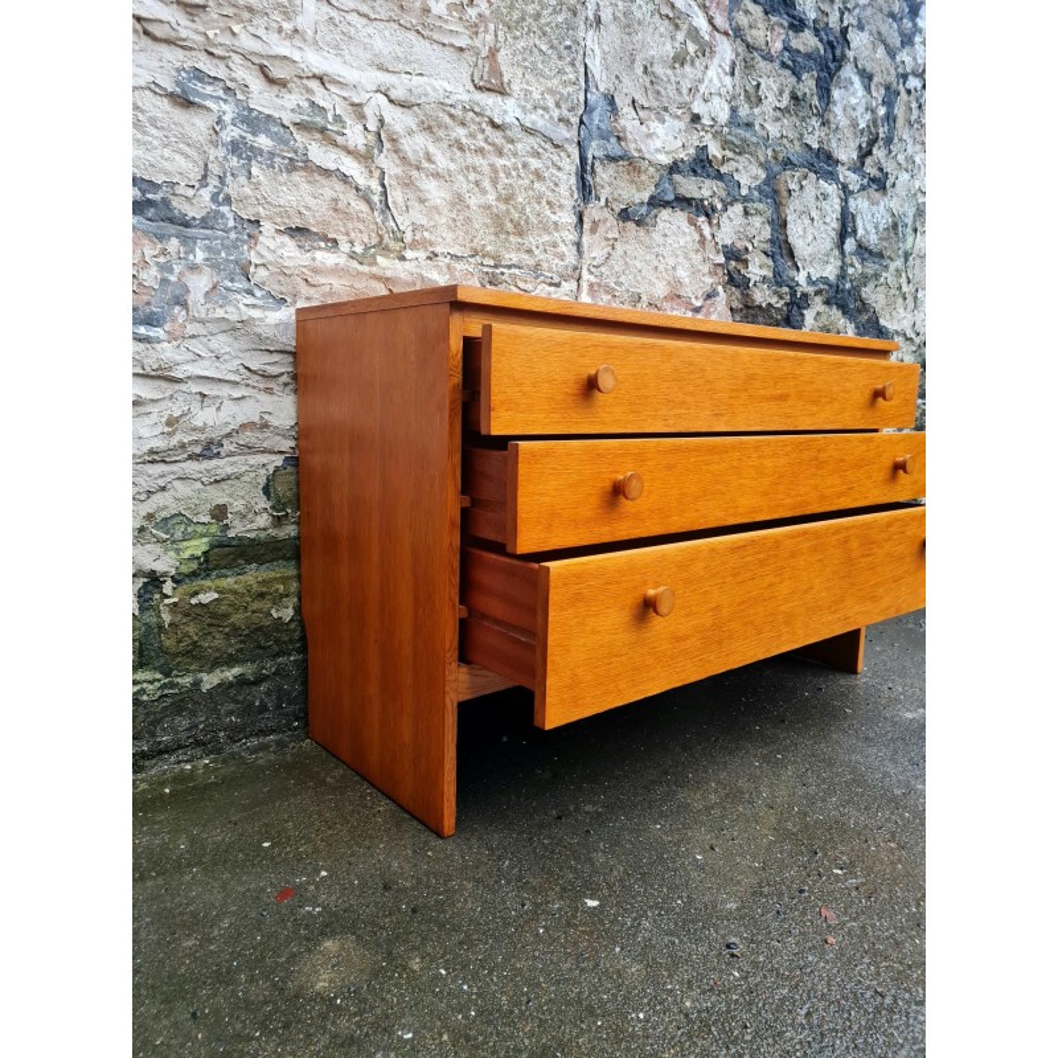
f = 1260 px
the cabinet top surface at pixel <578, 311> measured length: 87 cm
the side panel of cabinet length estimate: 75 cm
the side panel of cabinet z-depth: 191 cm
